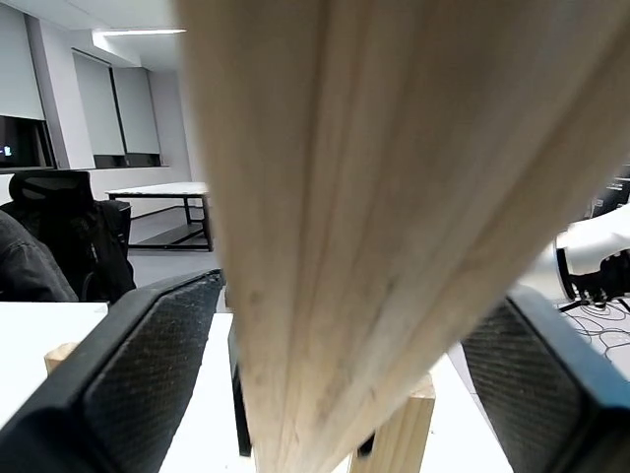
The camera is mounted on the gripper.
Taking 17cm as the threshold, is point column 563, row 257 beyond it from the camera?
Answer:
Yes.
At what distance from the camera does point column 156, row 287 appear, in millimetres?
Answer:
71
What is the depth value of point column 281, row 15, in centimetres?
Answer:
3.8
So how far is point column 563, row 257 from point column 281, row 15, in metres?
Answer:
0.336
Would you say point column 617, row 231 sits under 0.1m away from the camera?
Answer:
No.
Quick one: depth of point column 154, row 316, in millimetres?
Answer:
63
